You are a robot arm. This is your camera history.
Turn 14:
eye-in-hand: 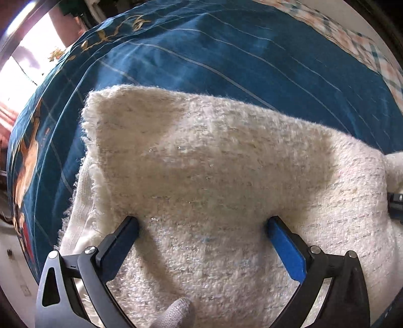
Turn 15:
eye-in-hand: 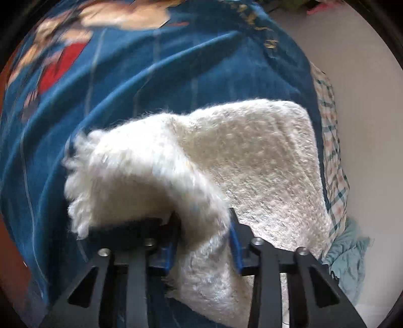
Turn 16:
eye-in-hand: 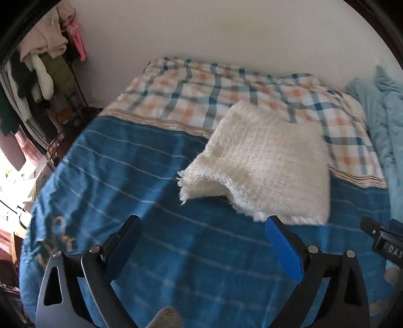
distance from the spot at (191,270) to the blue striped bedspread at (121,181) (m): 0.229
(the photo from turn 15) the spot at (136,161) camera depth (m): 0.073
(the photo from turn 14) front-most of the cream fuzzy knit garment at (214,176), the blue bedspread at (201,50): cream fuzzy knit garment
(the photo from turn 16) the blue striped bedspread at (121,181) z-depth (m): 0.303
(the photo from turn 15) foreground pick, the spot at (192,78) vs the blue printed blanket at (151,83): blue printed blanket at (151,83)
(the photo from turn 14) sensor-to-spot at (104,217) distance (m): 0.098
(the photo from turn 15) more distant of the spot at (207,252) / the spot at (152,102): spot at (152,102)
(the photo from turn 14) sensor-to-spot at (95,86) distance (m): 0.147
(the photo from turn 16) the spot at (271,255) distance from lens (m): 0.238
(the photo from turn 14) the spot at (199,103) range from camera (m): 0.110
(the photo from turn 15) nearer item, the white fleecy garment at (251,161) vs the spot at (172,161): spot at (172,161)
